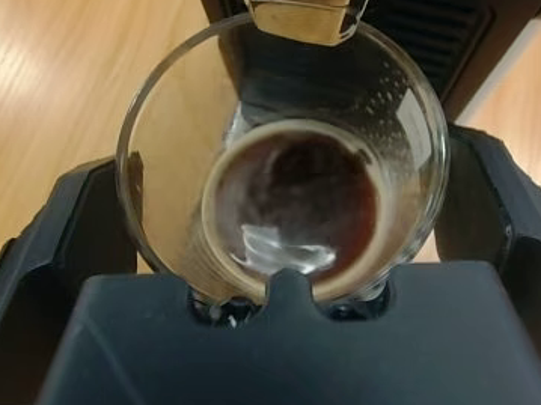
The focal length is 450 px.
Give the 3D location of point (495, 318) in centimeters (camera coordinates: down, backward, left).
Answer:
(1.3, -5.2, -2.6)

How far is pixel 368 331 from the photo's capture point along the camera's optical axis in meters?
0.051

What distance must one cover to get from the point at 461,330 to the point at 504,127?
7.11 inches

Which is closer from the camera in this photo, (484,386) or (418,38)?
(484,386)

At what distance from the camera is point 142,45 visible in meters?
0.232

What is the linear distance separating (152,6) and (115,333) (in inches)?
8.86

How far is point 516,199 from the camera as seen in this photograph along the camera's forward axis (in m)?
0.083

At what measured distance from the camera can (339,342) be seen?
5.1 centimetres

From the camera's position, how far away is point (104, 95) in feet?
0.745

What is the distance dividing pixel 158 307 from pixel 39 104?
211mm

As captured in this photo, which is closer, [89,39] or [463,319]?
[463,319]

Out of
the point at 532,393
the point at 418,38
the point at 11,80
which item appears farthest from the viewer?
the point at 11,80

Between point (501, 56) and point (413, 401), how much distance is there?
0.315 feet

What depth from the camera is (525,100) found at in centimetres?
20.3

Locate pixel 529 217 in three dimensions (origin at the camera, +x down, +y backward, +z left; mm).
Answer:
(3, -79, -47)

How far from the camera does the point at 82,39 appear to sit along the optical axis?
23.7 centimetres

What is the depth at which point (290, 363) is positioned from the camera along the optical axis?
0.049 metres

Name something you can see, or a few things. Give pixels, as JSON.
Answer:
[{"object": "upright glass", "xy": [282, 157]}, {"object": "coffee", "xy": [296, 210]}]
